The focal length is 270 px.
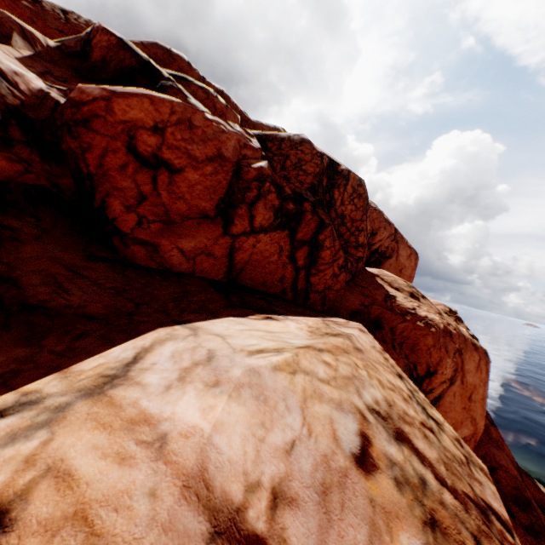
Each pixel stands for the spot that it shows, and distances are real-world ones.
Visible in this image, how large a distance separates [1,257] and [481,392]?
90.1 ft

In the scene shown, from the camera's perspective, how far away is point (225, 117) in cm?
2194

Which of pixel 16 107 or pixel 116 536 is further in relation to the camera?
pixel 16 107

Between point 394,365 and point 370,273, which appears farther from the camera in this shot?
point 370,273

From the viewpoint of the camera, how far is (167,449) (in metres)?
2.48

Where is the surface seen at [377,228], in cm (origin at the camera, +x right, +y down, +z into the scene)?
(1046, -436, 2709)

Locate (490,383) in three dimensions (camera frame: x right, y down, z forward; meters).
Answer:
(47.52, 24.18, 59.28)

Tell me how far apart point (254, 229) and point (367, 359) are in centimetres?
664

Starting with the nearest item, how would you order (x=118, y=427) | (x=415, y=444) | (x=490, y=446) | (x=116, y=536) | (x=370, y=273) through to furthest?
(x=116, y=536) < (x=118, y=427) < (x=415, y=444) < (x=370, y=273) < (x=490, y=446)

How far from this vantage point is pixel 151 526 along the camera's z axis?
1.90 meters

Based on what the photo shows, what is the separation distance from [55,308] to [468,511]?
7.30 meters

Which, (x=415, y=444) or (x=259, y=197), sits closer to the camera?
(x=415, y=444)

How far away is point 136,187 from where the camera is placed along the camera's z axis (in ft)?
29.6

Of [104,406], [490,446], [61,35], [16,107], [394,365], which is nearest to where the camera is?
[104,406]

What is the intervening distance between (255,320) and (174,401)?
323 cm

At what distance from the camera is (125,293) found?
6.59 metres

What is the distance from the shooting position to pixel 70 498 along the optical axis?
2.08 meters

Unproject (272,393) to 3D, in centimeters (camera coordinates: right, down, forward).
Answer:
(-1, 156, 351)

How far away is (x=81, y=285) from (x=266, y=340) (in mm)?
4552

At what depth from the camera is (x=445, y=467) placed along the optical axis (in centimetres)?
390

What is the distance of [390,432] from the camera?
391 cm

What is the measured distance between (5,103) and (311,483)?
13497 millimetres

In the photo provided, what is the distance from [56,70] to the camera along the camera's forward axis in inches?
520
